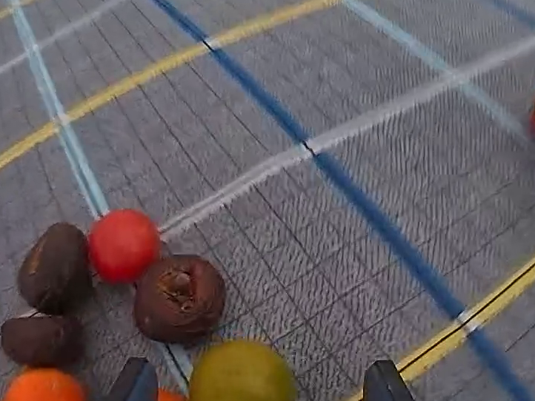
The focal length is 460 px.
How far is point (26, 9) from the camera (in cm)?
33.7
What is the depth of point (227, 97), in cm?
24.1
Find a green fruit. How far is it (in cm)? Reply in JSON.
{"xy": [242, 389], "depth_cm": 13.7}
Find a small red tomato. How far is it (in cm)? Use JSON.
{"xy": [124, 245], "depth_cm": 17.6}
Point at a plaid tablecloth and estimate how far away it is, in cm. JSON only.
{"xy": [331, 60], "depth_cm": 24.8}
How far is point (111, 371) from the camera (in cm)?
17.6
